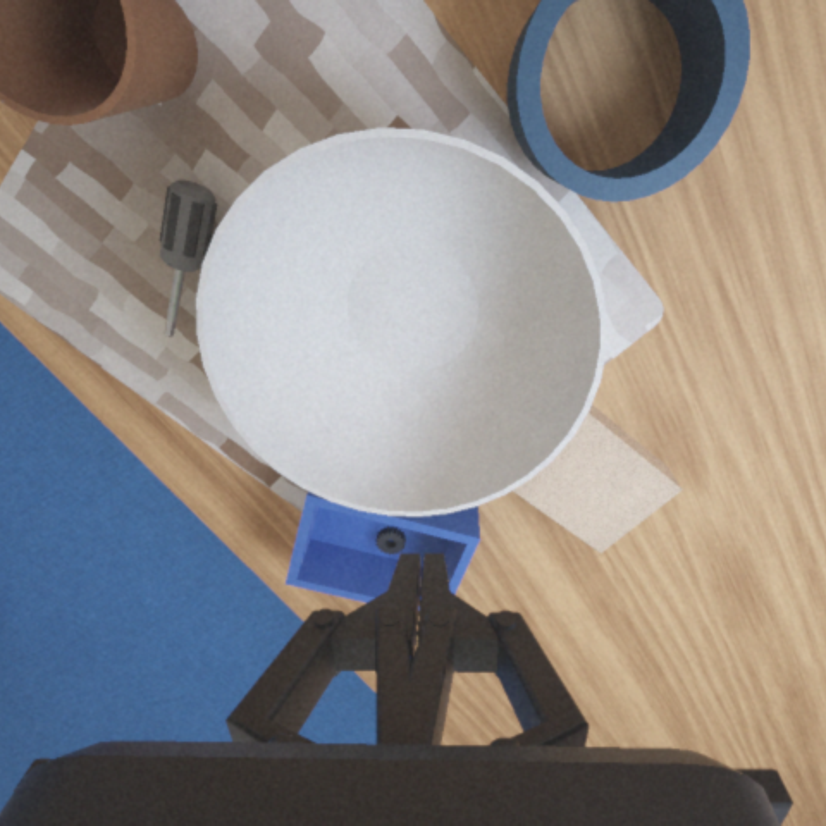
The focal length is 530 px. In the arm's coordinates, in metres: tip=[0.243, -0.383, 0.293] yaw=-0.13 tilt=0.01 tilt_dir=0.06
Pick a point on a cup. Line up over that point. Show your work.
Cup: pixel (73, 54)
Where the gripper would land: (439, 326)
Error right in the image ≈ -0.162 m
Error up in the image ≈ 0.135 m
Image right, in the arm's axes = (cos(yaw), sin(yaw)) = (cos(-0.13), sin(-0.13)) = (0.992, -0.130)
Image up, in the arm's axes = (-sin(yaw), cos(yaw)) = (0.130, 0.992)
Move = error right * image right + error up * image up = -0.162 * (0.992, -0.130) + 0.135 * (0.130, 0.992) = (-0.143, 0.155) m
Target = tip + move = (0.243, -0.383) + (-0.143, 0.155) = (0.100, -0.228) m
Distance to move = sqrt((-0.143)^2 + 0.155^2) = 0.211 m
Lined up to begin with (within 0.02 m)? 0.211 >= 0.02, so no
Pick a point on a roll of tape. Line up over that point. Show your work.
Roll of tape: pixel (690, 117)
Where the gripper would land: (439, 326)
Error right in the image ≈ 0.119 m
Error up in the image ≈ 0.108 m
Image right, in the arm's axes = (cos(yaw), sin(yaw)) = (cos(-0.13), sin(-0.13)) = (0.992, -0.130)
Image up, in the arm's axes = (-sin(yaw), cos(yaw)) = (0.130, 0.992)
Move = error right * image right + error up * image up = 0.119 * (0.992, -0.130) + 0.108 * (0.130, 0.992) = (0.132, 0.092) m
Target = tip + move = (0.243, -0.383) + (0.132, 0.092) = (0.375, -0.291) m
Distance to move = sqrt(0.132^2 + 0.092^2) = 0.161 m
Lined up to begin with (within 0.02 m)? 0.161 >= 0.02, so no
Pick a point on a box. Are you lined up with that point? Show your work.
Box: pixel (601, 482)
Where the gripper would land: (439, 326)
Error right in the image ≈ 0.104 m
Error up in the image ≈ -0.097 m
Image right, in the arm's axes = (cos(yaw), sin(yaw)) = (cos(-0.13), sin(-0.13)) = (0.992, -0.130)
Image up, in the arm's axes = (-sin(yaw), cos(yaw)) = (0.130, 0.992)
Move = error right * image right + error up * image up = 0.104 * (0.992, -0.130) + (-0.097) * (0.130, 0.992) = (0.091, -0.110) m
Target = tip + move = (0.243, -0.383) + (0.091, -0.110) = (0.334, -0.493) m
Distance to move = sqrt(0.091^2 + (-0.110)^2) = 0.143 m
Lined up (within 0.02 m)? 0.143 >= 0.02, so no
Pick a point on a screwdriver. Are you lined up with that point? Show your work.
Screwdriver: pixel (184, 236)
Where the gripper would land: (439, 326)
Error right in the image ≈ -0.131 m
Error up in the image ≈ 0.056 m
Image right, in the arm's axes = (cos(yaw), sin(yaw)) = (cos(-0.13), sin(-0.13)) = (0.992, -0.130)
Image up, in the arm's axes = (-sin(yaw), cos(yaw)) = (0.130, 0.992)
Move = error right * image right + error up * image up = -0.131 * (0.992, -0.130) + 0.056 * (0.130, 0.992) = (-0.123, 0.073) m
Target = tip + move = (0.243, -0.383) + (-0.123, 0.073) = (0.120, -0.310) m
Distance to move = sqrt((-0.123)^2 + 0.073^2) = 0.143 m
Lined up (within 0.02 m)? 0.143 >= 0.02, so no
